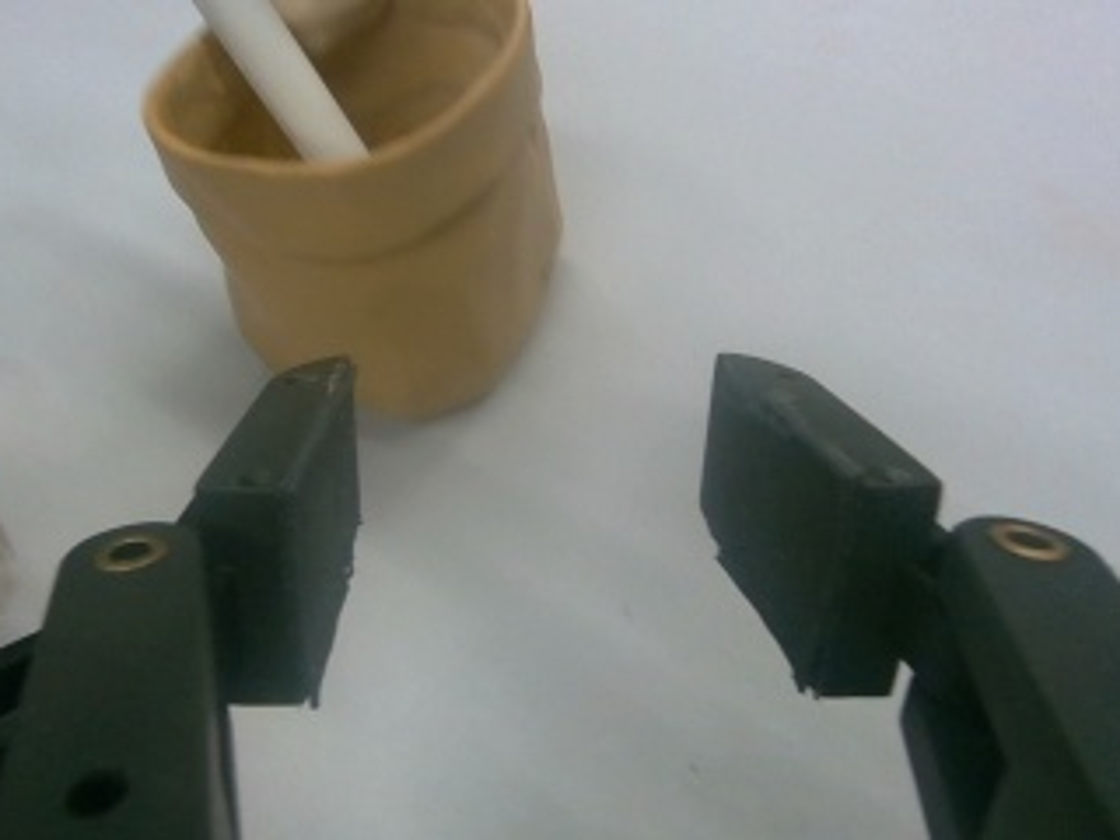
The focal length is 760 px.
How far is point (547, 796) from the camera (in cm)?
13.7
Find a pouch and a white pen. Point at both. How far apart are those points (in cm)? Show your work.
Pouch: at (383, 229), depth: about 13.1 cm
White pen: at (281, 78), depth: about 14.8 cm
Gap across the image: about 4.0 cm
Depth gap = 14.8 - 13.1 = 1.7 cm
Total distance = sqrt(gap across the image^2 + depth gap^2) = sqrt(4.0^2 + 1.7^2) = 4.3 cm
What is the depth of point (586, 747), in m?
0.141
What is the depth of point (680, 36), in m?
0.267
